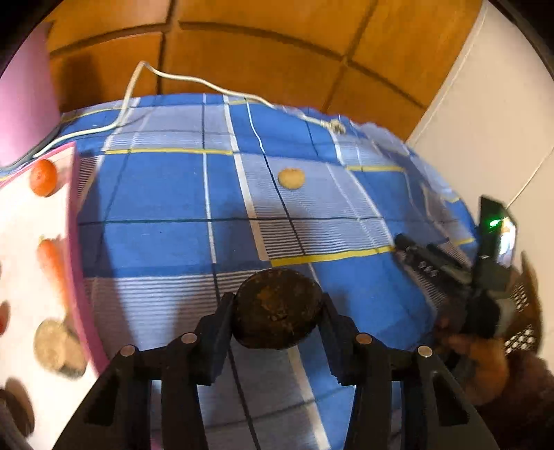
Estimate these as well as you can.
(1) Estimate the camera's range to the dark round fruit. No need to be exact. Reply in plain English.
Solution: The camera is 4 inches from the dark round fruit.
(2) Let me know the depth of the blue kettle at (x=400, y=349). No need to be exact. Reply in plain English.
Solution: I don't see a blue kettle.
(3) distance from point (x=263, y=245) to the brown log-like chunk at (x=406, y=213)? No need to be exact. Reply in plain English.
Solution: I can't see the brown log-like chunk here.
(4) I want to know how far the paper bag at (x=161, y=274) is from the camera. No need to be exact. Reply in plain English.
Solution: There isn't a paper bag in this view.
